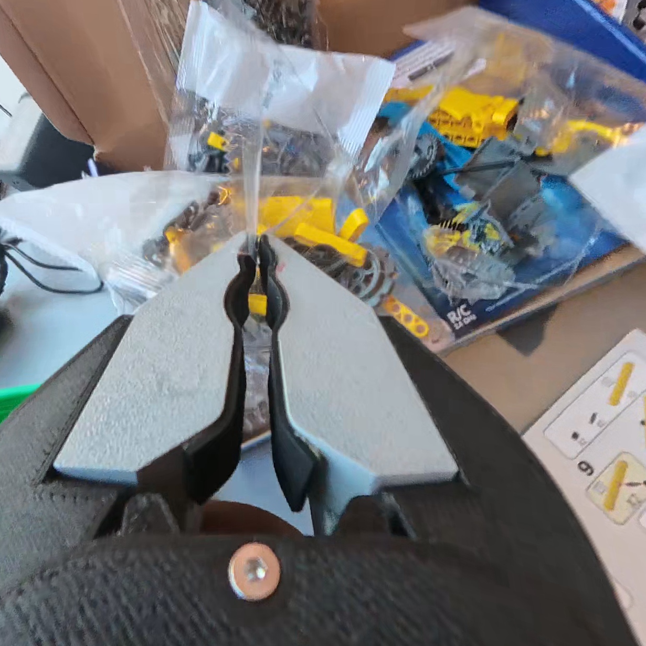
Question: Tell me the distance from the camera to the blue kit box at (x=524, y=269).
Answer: 27.6 centimeters

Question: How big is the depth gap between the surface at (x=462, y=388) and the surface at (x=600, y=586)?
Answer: 2.3 centimeters

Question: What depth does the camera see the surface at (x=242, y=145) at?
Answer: 23.5 centimeters

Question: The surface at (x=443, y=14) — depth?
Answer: 31.3 centimeters

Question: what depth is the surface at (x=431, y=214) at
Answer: 28.6 centimeters

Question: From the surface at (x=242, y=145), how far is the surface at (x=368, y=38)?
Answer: 15.0 centimeters

